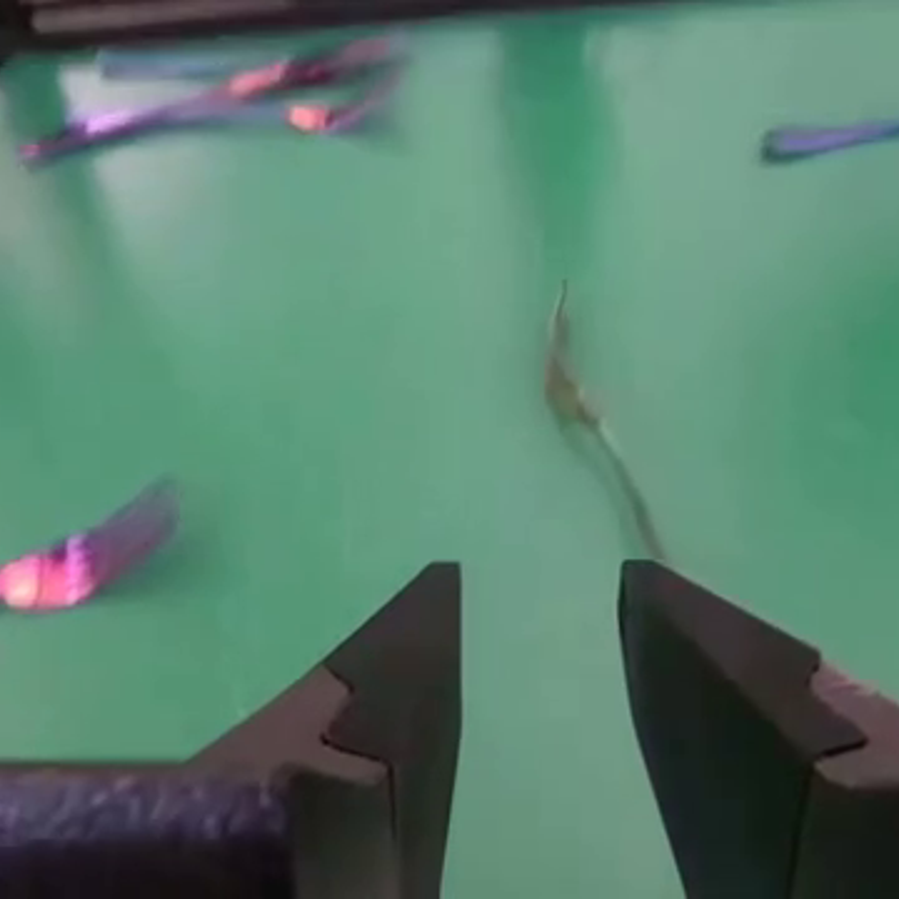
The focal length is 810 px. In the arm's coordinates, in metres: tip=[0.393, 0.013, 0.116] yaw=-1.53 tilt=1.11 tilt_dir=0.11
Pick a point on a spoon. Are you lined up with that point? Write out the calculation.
Spoon: at (590, 425)
Going straight down, the gripper lands at: (567, 859)
Error right in the picture ~ 0.019 m
Error up in the picture ~ 0.140 m
Picture right, in the arm's axes = (cos(yaw), sin(yaw)) = (cos(-1.53), sin(-1.53)) = (0.041, -0.999)
Picture up, in the arm's axes = (-sin(yaw), cos(yaw)) = (0.999, 0.041)
Move = error right * picture right + error up * picture up = 0.019 * (0.041, -0.999) + 0.140 * (0.999, 0.041) = (0.141, -0.013) m
Goal = tip + move = (0.393, 0.013) + (0.141, -0.013) = (0.534, 0.000) m
Length of the move = sqrt(0.141**2 + (-0.013)**2) = 0.142 m
Lined up (within 0.02 m)? 0.142 >= 0.02, so no
